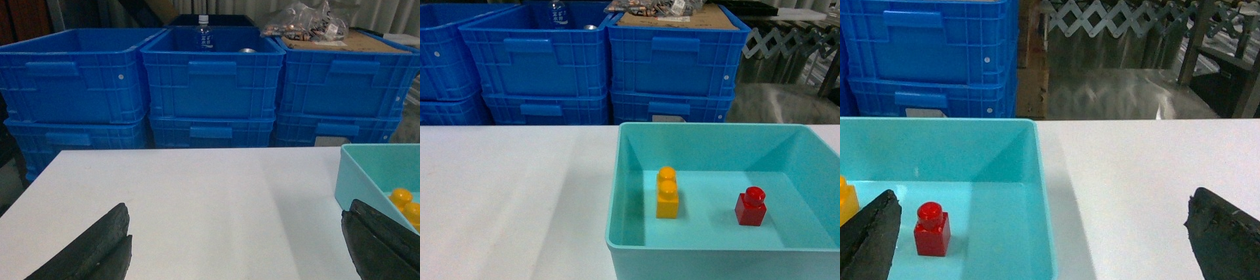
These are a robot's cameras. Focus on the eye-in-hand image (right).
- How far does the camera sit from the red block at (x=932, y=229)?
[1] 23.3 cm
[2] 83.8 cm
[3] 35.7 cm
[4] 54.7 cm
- 3
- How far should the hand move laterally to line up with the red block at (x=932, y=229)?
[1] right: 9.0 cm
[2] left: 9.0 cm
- 2
